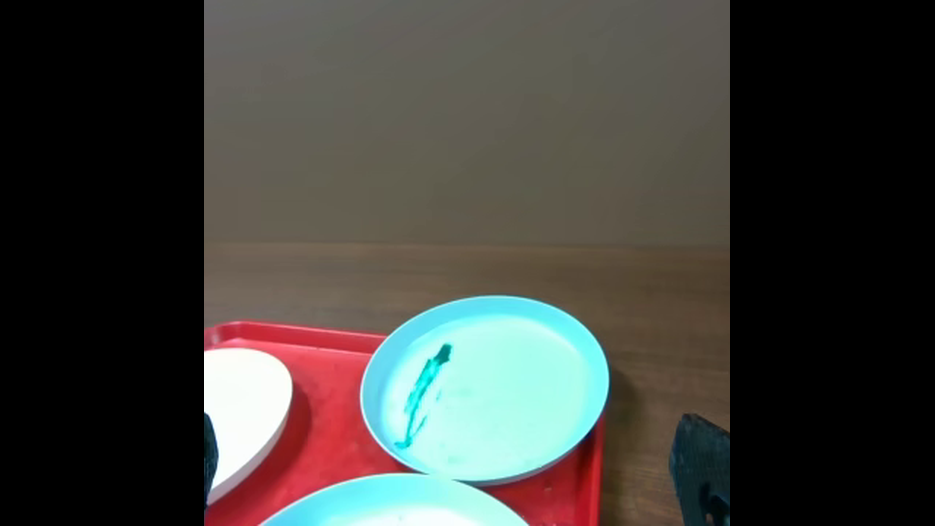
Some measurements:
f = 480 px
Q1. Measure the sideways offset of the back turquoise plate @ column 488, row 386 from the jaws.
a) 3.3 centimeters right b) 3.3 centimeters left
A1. a)

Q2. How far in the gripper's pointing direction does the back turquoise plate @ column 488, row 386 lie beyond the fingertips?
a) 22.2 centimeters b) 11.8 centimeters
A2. a)

